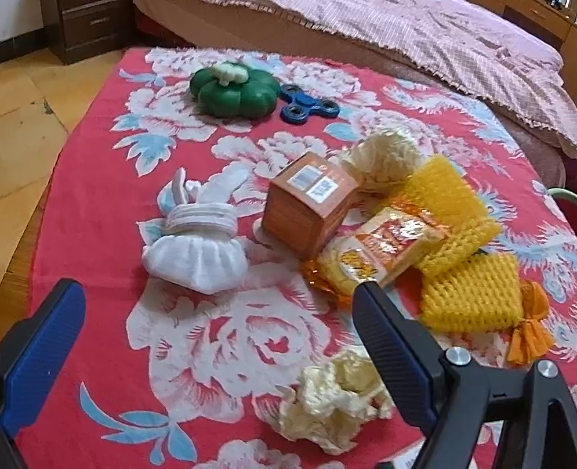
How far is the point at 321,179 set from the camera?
8.90 inches

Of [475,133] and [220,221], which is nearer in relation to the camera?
[220,221]

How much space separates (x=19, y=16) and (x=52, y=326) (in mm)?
2009

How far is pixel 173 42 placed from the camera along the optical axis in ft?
4.432

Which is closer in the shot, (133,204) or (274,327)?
(274,327)

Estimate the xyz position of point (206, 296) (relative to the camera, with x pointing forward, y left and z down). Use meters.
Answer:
(0.216, 0.050, 0.039)

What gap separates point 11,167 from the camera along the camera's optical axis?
2.925 ft

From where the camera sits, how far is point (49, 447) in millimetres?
133

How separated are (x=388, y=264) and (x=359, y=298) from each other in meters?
0.117

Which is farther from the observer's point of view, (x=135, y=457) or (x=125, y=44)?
(x=125, y=44)

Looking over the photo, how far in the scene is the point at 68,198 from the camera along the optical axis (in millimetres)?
234

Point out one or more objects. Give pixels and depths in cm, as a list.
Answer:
- crumpled cream wrapper (333, 401): 14.7 cm

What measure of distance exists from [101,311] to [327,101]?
315mm

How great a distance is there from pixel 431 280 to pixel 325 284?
0.081 metres

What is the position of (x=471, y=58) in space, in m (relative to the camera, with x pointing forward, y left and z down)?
(0.804, -0.528, -0.449)

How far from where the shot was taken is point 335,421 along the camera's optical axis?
162mm

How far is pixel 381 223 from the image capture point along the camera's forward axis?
0.241 metres

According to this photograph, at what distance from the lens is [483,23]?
136.5 cm
